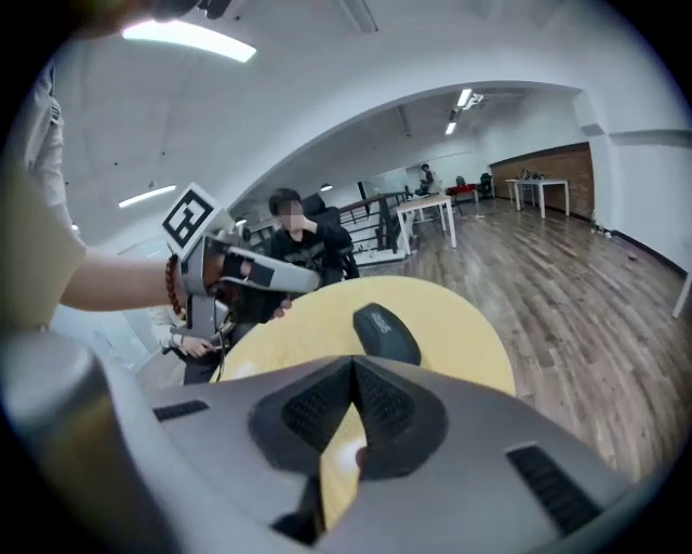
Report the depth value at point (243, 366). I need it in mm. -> Around 298 millimeters.
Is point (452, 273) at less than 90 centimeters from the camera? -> no
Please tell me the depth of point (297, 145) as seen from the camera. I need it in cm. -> Estimated at 215.9 centimeters.
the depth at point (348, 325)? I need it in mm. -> 337 millimeters from the camera.
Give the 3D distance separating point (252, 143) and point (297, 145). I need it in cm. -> About 102.2 centimeters apart.
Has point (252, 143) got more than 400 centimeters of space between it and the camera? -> no
